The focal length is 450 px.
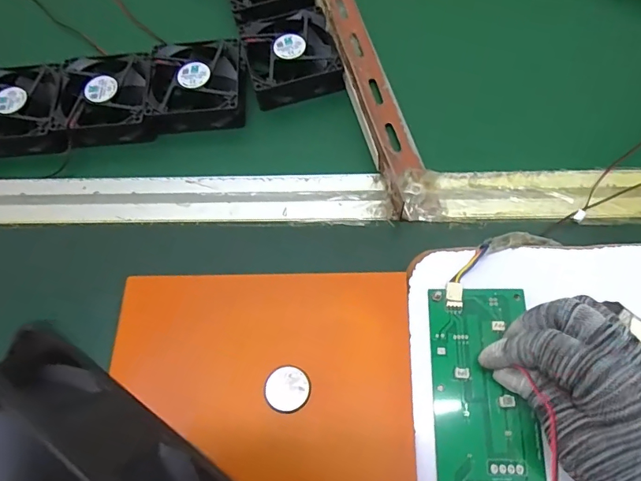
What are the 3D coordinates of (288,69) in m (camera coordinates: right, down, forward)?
(-0.027, -0.149, 0.416)

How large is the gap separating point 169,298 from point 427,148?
33.5 centimetres

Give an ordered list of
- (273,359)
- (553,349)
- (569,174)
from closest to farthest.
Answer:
(553,349), (273,359), (569,174)

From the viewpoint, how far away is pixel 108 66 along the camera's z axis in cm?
43.1

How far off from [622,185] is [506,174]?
91mm

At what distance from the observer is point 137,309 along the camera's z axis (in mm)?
320

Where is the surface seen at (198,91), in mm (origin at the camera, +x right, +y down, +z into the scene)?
(-104, -127, 410)

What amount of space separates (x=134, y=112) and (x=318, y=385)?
0.28 meters

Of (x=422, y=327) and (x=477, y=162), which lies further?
(x=477, y=162)

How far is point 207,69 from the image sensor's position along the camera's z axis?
415 mm

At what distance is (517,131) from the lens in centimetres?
51.1

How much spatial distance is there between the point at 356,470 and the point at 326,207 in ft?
0.65

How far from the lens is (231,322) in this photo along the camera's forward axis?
1.011 ft

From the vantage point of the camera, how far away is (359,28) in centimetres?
45.1

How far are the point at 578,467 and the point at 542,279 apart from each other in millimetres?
125

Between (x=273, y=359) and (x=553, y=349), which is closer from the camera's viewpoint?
(x=553, y=349)

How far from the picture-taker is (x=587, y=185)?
0.35m

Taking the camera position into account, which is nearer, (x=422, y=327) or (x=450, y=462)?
(x=450, y=462)

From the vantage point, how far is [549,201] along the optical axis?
1.156ft

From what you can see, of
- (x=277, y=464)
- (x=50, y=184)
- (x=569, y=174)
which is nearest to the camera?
(x=277, y=464)

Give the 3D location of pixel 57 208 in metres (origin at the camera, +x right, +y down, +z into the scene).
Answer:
(-0.220, -0.025, 0.397)

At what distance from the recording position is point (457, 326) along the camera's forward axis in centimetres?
29.8

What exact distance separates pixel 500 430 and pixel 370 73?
12.42 inches
